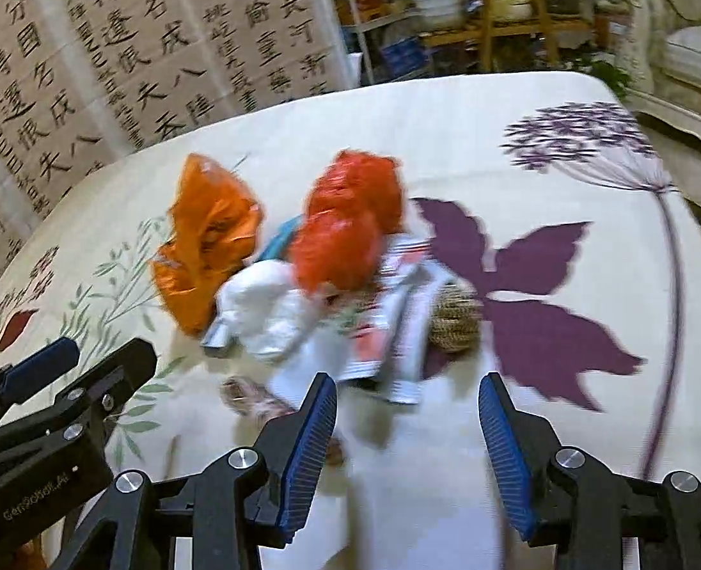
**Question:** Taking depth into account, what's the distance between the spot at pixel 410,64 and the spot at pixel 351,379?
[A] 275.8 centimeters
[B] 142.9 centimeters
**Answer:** [B]

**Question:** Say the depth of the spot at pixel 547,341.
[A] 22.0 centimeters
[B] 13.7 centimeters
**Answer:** [B]

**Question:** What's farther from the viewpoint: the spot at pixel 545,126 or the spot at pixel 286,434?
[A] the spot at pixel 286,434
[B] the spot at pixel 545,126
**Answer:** [B]

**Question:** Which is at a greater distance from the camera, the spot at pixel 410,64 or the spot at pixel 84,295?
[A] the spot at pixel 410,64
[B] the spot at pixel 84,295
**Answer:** [A]

